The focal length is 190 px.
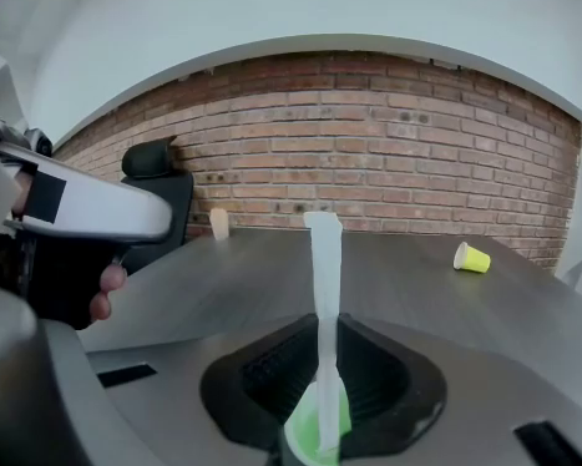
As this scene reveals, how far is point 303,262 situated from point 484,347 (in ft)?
1.379

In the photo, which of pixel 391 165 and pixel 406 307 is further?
pixel 391 165

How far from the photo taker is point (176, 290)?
39.6 centimetres

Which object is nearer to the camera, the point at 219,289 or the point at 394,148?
the point at 219,289

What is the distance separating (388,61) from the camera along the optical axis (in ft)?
1.483

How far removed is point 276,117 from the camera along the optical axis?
62.7 centimetres

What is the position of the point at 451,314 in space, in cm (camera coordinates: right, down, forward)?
(27.7, 15.4, 24.9)

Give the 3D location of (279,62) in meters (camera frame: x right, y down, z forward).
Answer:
(-0.070, -0.619, 0.555)

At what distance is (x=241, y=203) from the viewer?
76.9 centimetres

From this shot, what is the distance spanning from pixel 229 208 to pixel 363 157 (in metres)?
0.563

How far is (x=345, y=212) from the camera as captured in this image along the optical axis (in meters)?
0.666

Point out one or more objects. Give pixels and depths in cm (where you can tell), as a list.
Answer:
- cup (312, 435)
- white straw (325, 274): 10.5 cm
- black chair (155, 168)

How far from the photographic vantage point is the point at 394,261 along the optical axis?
0.453 metres

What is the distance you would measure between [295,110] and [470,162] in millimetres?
682

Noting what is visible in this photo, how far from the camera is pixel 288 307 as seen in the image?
33.9 cm

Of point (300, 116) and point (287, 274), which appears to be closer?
point (287, 274)

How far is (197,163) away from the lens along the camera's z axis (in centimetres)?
77.0

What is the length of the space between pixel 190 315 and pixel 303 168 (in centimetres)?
55.5
